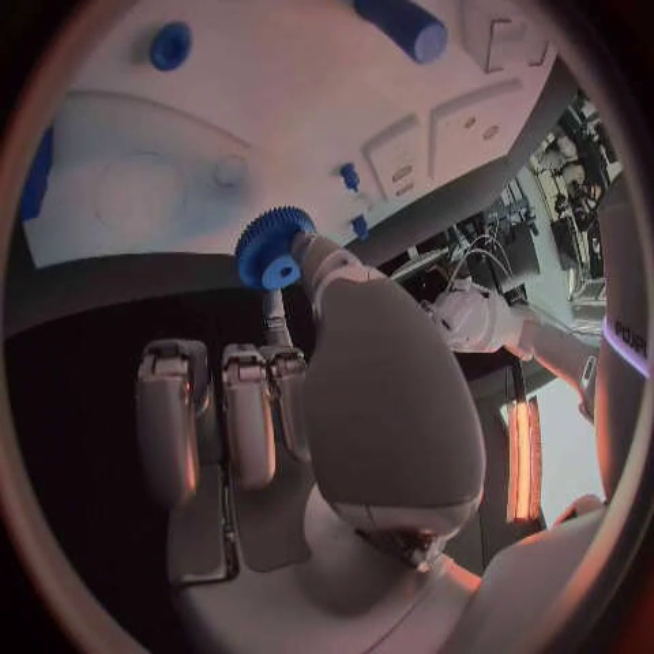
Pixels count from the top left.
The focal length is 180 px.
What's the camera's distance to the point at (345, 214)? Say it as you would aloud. nine inches
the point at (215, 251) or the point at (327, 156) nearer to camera the point at (327, 156)
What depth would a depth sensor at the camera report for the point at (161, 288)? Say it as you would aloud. seven inches
